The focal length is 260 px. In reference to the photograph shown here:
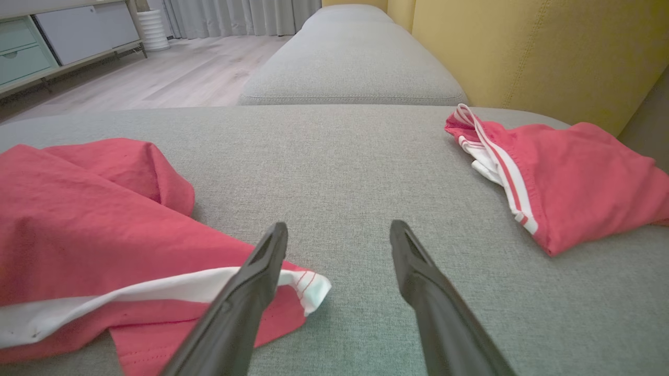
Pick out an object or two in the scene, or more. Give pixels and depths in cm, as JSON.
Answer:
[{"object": "garment", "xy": [79, 220], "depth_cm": 14.6}]

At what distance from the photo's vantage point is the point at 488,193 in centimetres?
23.8

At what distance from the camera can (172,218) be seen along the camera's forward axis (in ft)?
0.545

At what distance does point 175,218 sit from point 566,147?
34.5 centimetres

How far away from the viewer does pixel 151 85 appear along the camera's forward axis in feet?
5.887

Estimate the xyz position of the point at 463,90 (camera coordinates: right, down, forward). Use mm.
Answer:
(310, -289, 617)

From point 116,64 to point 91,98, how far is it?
3.485ft

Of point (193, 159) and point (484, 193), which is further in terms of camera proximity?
point (193, 159)

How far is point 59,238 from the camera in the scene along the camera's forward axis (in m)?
0.142

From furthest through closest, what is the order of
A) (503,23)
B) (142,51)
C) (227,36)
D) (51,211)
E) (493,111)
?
(227,36) > (142,51) > (503,23) > (493,111) > (51,211)

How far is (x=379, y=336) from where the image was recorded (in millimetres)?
155

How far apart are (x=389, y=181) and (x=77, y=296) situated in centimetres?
24.1

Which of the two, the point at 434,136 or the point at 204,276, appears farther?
the point at 434,136

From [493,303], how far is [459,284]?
2.3 cm

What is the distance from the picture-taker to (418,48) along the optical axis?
2.693 feet

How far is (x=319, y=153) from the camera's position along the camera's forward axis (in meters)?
0.284

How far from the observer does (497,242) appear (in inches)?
7.82

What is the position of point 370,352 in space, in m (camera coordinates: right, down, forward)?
(0.020, 0.084, 0.149)
